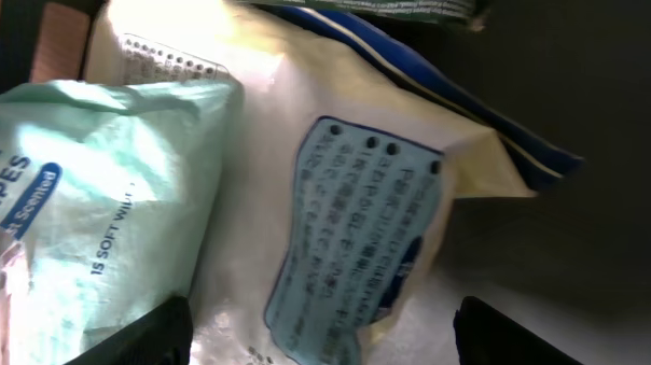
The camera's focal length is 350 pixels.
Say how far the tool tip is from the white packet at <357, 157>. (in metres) 0.05 m
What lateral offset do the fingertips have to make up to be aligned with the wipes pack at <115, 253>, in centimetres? left by 5 cm
